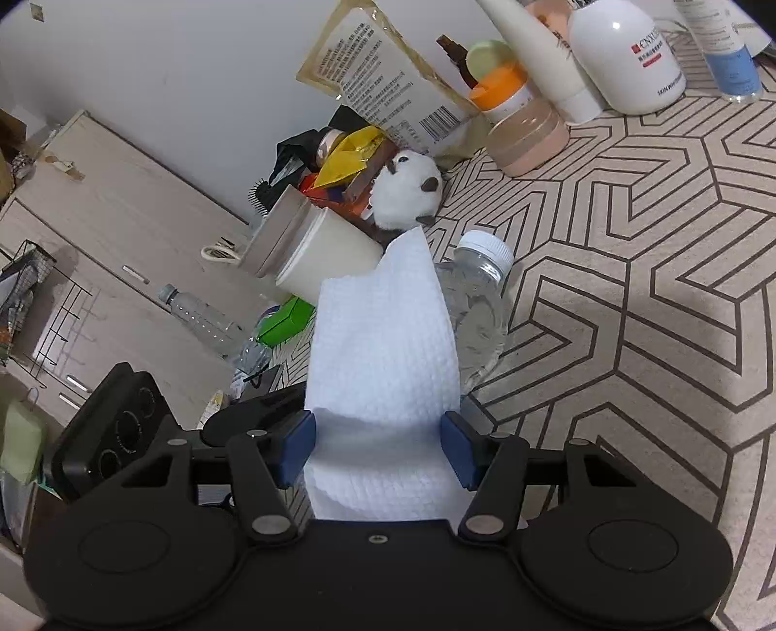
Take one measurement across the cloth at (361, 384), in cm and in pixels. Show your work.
Real span ~ 6.4 cm
Endpoints: (306, 390), (459, 375)
Apparent span = sqrt((459 - 306)**2 + (390 - 375)**2) = 154 px
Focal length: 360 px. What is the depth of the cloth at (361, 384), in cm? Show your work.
Depth = focal length * real span / apparent span = 360 * 6.4 / 154 = 15.0 cm
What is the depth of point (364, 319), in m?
0.155
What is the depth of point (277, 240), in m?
0.311
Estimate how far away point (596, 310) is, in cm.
15.1
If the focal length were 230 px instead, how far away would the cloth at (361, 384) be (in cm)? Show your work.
Depth = focal length * real span / apparent span = 230 * 6.4 / 154 = 9.6 cm
